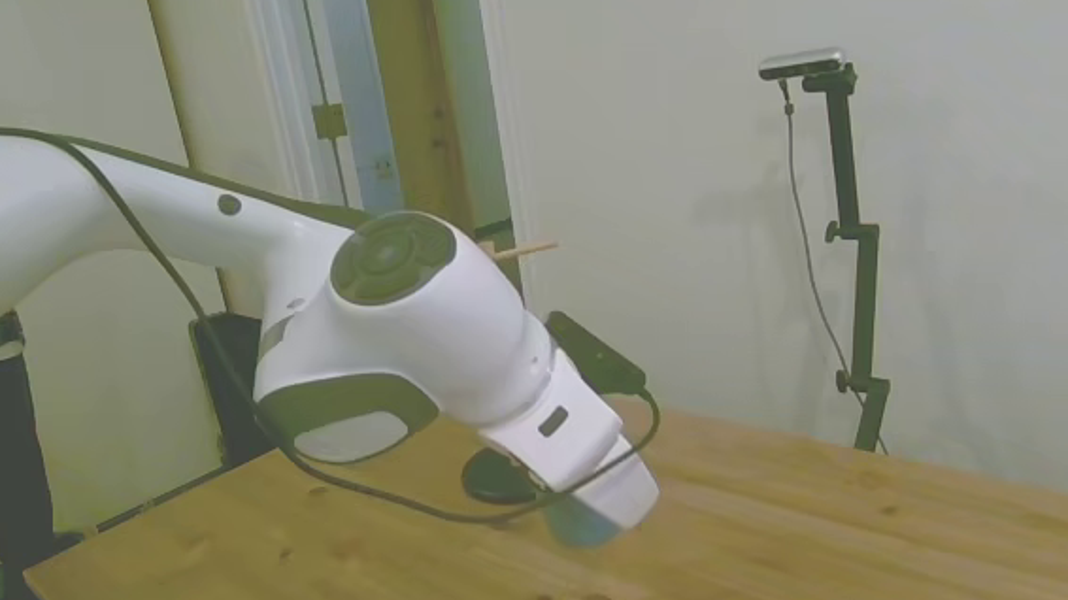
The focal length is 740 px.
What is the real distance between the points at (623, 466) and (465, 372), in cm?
13.1
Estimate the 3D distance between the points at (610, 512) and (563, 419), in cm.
7.3
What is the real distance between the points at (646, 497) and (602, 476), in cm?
4.6
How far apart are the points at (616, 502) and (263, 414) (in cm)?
23.1
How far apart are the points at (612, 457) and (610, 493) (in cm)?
2.4
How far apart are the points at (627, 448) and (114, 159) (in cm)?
35.6
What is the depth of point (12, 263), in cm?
35.1
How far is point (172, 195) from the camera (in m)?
0.444
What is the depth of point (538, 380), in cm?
47.5
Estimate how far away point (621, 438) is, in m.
0.491
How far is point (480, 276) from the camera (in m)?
0.418
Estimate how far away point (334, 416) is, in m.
0.425
